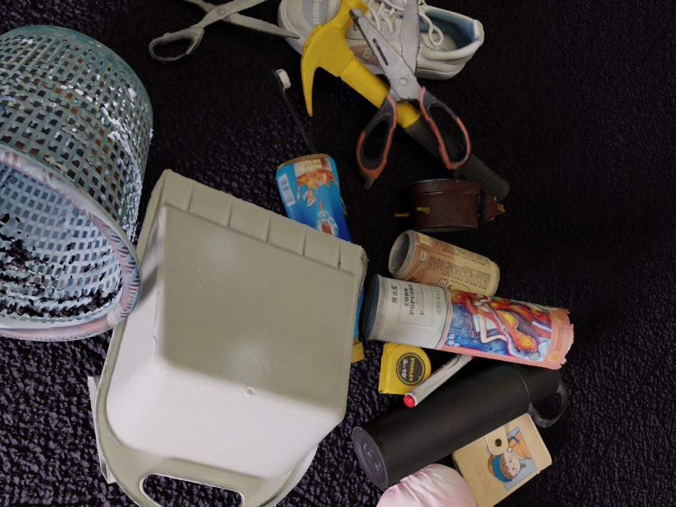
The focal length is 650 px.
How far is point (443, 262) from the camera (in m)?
0.711
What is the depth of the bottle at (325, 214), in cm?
68.8
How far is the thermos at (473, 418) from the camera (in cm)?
70.8
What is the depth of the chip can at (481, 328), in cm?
70.5
